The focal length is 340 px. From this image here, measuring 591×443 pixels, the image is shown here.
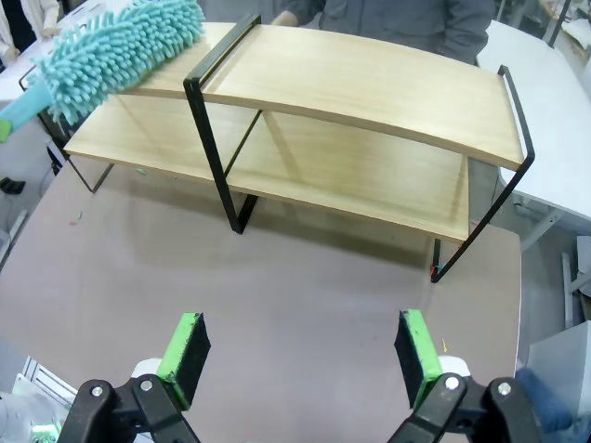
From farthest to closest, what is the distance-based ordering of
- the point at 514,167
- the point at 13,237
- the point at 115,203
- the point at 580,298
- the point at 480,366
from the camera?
the point at 13,237 → the point at 580,298 → the point at 115,203 → the point at 480,366 → the point at 514,167

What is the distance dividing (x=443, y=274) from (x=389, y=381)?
0.210 m

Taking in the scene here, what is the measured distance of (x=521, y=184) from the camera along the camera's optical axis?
717 mm

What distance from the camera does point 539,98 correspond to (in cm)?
92.2

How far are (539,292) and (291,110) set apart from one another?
5.180 feet

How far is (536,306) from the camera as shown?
49.90 inches

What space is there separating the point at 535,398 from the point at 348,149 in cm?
120.1

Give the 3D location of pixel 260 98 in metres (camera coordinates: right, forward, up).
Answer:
(-0.040, 0.367, 0.141)

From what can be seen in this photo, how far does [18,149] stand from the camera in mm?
2046

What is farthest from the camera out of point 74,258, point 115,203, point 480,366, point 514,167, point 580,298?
point 580,298

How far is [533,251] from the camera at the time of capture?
1419 mm

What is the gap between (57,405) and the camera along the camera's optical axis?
1.922 ft

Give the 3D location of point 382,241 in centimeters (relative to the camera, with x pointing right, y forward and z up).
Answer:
(17.2, 65.1, -3.8)

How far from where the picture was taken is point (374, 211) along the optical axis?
49.8cm

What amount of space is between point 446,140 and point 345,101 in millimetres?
121

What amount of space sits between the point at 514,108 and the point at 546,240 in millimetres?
1539

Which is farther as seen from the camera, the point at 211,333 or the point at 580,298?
the point at 580,298

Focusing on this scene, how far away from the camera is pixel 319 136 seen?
0.581 meters

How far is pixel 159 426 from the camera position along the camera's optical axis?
0.262 ft

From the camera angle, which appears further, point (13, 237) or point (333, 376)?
point (13, 237)

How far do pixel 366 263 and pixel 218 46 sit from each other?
0.455 metres

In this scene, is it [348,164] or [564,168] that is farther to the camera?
[564,168]

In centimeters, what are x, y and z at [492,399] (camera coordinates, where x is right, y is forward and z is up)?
(6.2, 8.3, -5.6)
